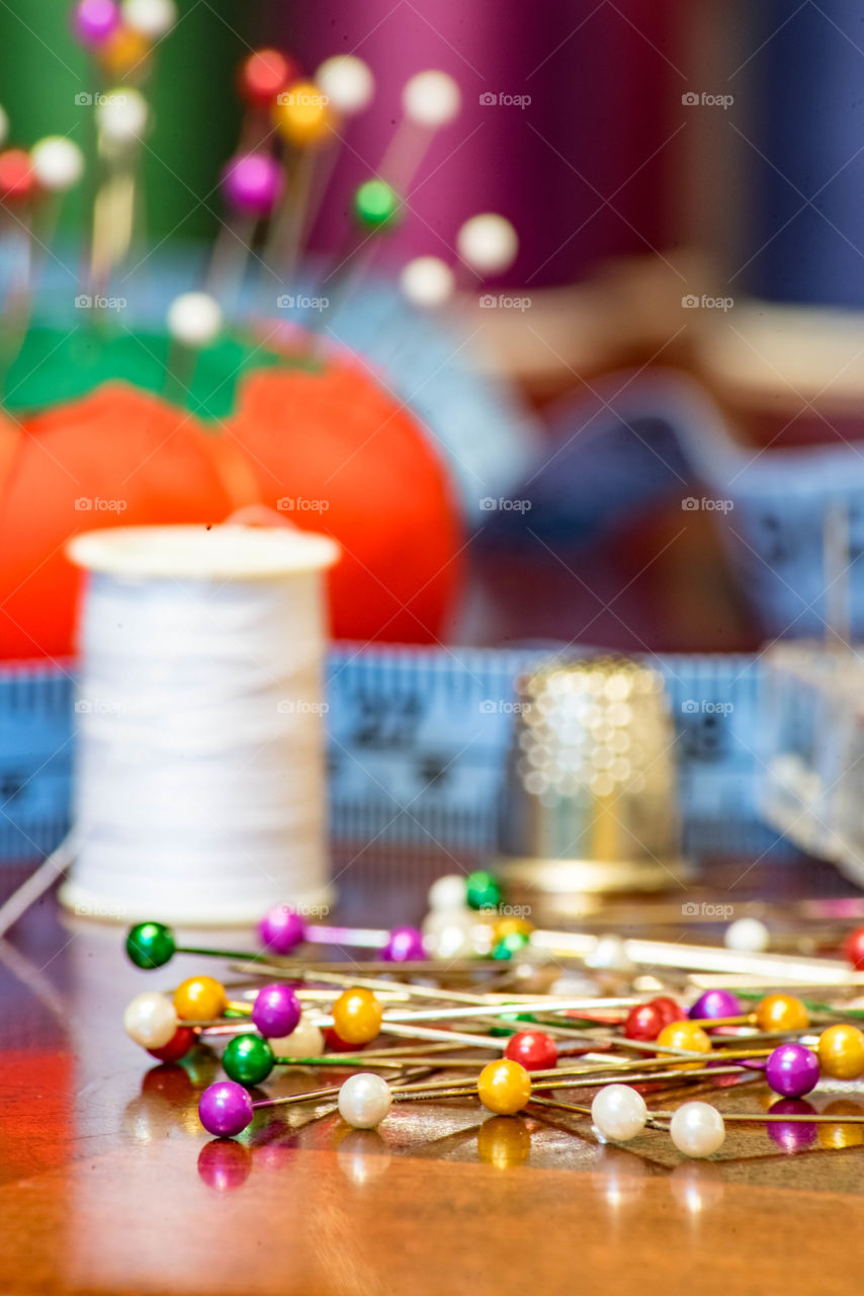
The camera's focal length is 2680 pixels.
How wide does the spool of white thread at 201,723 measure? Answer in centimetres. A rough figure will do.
2 cm
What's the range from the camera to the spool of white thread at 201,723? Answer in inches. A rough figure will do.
9 in
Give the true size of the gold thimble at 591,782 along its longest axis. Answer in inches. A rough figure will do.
1 in
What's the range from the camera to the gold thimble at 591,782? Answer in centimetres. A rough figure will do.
25 cm
